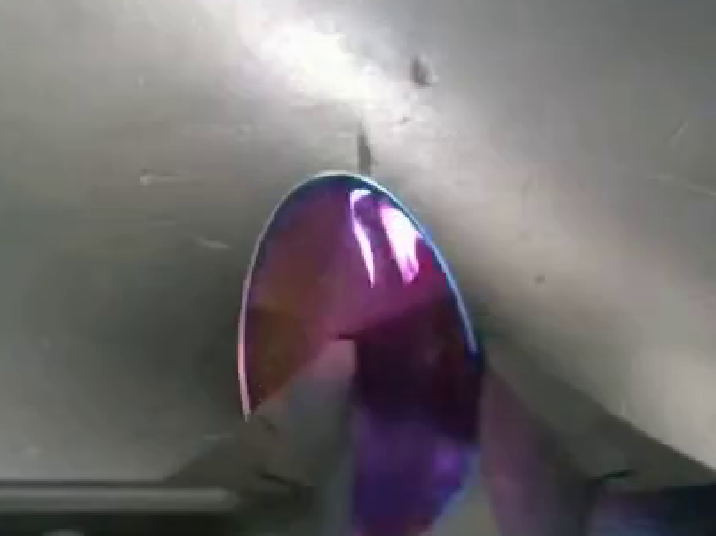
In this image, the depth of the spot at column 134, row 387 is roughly 11 cm.
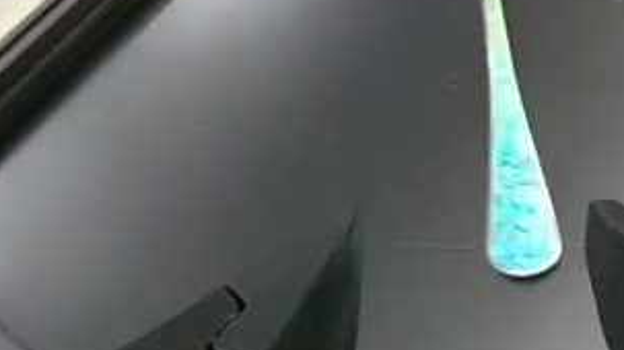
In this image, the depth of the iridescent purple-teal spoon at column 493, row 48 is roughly 22 cm.
